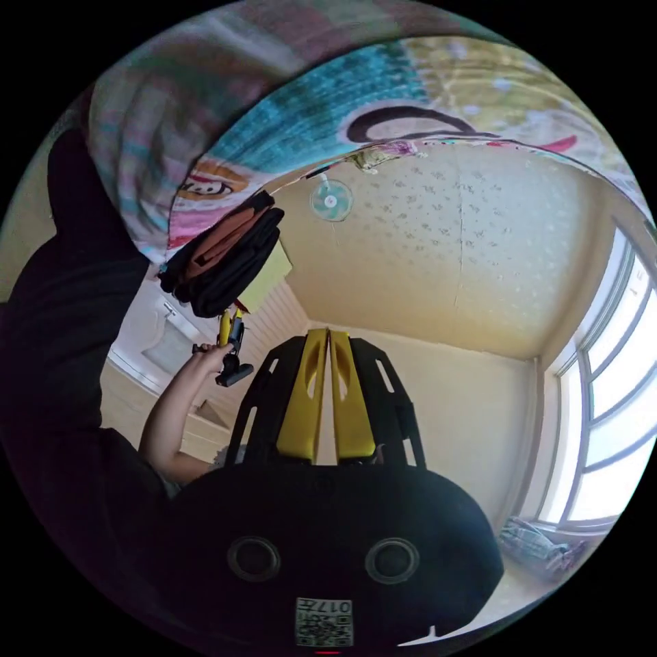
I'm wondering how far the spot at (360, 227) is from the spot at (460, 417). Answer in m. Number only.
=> 2.56
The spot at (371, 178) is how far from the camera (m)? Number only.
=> 1.23
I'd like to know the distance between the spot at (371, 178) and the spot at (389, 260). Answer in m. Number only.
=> 0.84
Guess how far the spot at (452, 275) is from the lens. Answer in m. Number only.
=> 1.63
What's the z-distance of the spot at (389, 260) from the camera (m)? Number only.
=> 1.85
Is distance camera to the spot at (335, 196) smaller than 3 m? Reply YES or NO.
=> YES
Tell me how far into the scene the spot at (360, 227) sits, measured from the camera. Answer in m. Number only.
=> 1.67
